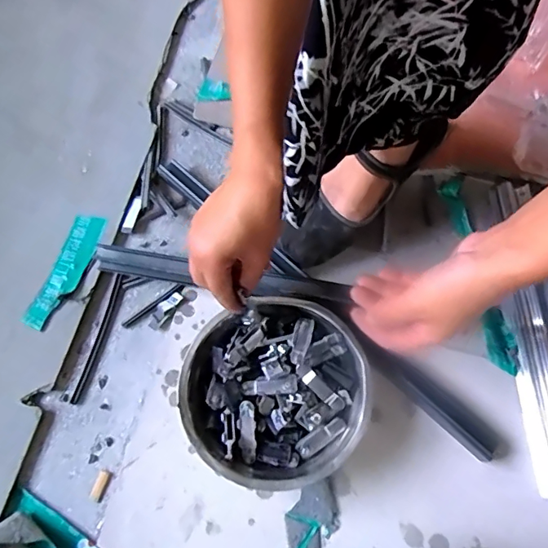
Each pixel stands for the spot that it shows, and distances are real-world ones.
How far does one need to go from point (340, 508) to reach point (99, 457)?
0.25 metres

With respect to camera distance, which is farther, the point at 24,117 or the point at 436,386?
the point at 24,117

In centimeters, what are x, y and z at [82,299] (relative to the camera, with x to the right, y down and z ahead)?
(-22.0, 2.9, 56.1)

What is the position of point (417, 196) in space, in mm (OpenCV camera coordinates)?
(177, -96, 594)

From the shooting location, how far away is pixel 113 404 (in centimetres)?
53.3

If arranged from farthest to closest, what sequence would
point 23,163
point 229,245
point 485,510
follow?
point 23,163 > point 485,510 > point 229,245

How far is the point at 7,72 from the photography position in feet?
2.24

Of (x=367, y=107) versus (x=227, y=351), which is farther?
(x=227, y=351)

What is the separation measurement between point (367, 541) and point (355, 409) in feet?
0.42

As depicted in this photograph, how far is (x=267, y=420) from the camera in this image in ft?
1.56

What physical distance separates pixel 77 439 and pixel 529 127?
0.64 m

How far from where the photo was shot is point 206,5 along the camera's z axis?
71.0cm

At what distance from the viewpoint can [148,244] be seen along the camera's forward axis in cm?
59.5

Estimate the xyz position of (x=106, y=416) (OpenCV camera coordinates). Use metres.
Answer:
(-0.181, 0.154, 0.529)

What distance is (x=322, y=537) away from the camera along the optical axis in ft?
1.56

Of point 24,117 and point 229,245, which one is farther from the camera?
point 24,117

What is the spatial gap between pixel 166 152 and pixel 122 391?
300 millimetres

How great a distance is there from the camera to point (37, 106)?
659 mm

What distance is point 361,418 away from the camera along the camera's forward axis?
45.9cm

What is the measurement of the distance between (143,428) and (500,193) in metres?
0.49

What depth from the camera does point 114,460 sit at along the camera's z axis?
0.51 m

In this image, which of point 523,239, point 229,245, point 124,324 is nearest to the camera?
point 523,239

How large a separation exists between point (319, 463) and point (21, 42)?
27.57 inches
